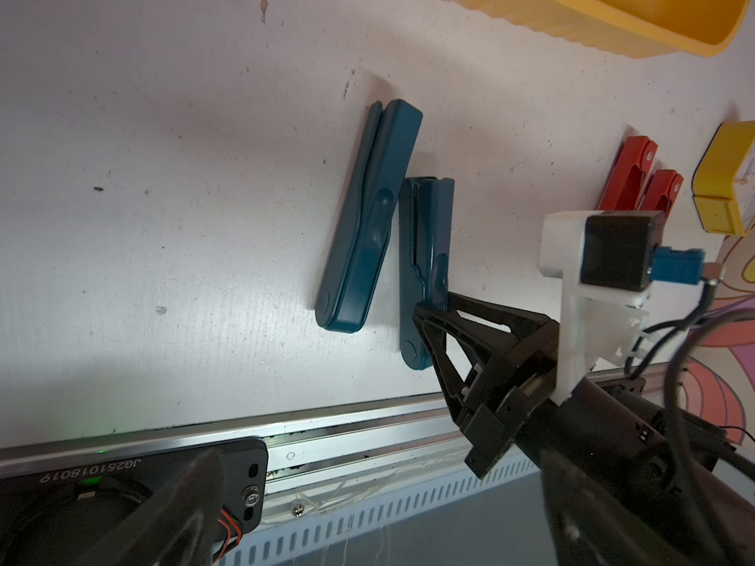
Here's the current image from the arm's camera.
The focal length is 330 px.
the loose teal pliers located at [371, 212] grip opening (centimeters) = 3.4
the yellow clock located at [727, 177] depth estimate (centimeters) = 42.4
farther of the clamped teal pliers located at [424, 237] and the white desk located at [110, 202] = clamped teal pliers
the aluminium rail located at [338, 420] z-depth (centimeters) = 26.9
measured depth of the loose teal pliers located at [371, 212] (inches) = 7.9
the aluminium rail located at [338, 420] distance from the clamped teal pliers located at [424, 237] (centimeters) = 15.5
